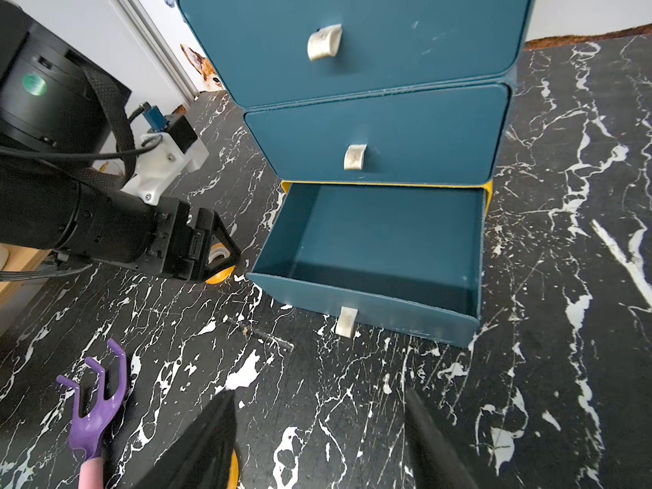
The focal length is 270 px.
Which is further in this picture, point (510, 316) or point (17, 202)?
point (510, 316)

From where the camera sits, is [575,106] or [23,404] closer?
[575,106]

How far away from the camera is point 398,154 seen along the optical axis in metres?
0.20

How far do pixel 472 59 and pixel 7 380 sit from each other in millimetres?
633

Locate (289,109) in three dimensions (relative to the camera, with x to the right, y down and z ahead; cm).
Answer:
(-2.8, -9.4, 20.4)

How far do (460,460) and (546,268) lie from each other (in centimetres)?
22.8

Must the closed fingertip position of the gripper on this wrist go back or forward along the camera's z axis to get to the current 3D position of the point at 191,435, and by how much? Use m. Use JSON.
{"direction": "back", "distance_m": 0.024}

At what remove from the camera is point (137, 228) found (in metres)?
0.24

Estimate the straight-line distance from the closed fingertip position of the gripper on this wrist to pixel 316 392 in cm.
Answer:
16.1

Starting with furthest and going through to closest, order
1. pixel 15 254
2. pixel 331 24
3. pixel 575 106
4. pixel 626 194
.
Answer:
pixel 15 254 > pixel 575 106 > pixel 626 194 > pixel 331 24

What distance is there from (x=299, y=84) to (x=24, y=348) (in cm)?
54.4

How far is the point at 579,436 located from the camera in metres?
0.18

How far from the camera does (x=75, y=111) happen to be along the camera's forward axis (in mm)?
170

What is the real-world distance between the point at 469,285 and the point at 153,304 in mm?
375

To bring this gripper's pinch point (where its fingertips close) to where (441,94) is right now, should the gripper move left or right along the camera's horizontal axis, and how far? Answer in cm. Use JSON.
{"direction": "right", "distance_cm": 6.8}

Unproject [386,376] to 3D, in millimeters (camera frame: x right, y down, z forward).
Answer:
(50, 103, 229)

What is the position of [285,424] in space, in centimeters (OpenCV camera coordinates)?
(-3.6, 14.5, 23.4)

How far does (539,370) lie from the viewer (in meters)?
0.20

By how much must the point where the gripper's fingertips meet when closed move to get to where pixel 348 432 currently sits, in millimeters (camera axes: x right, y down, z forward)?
(19, 88, 122)

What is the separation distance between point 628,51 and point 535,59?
0.09m

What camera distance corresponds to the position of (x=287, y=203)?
29.0 cm

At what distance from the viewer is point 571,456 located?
17.3 centimetres

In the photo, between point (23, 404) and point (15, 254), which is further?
point (15, 254)

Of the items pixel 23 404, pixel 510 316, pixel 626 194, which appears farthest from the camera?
pixel 23 404

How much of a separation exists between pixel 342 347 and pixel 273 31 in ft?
0.76

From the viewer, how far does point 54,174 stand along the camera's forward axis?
0.595 feet

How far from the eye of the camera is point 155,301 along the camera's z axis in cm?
36.0
